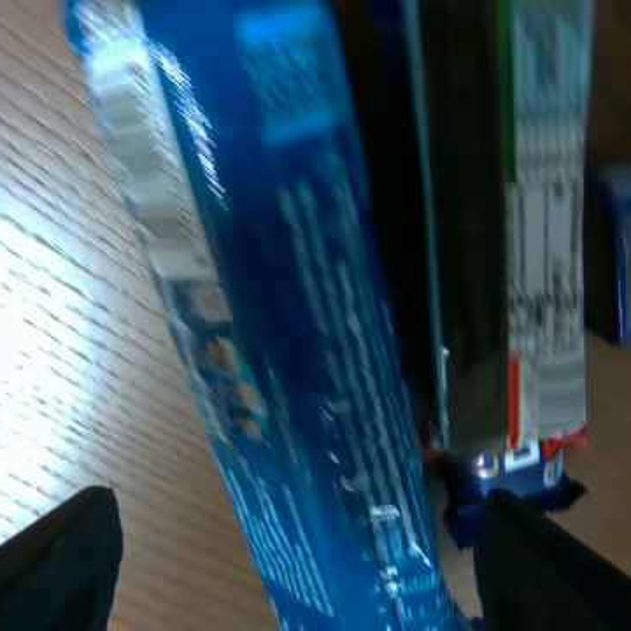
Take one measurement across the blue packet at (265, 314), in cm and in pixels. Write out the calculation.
Actual span ≈ 3.7 cm
Edges: (174, 335), (383, 289)
Apparent span = √((383 - 174)² + (335 - 289)²) = 214 px
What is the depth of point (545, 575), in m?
0.07
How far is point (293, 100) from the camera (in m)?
0.08
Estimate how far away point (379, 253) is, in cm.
9.7
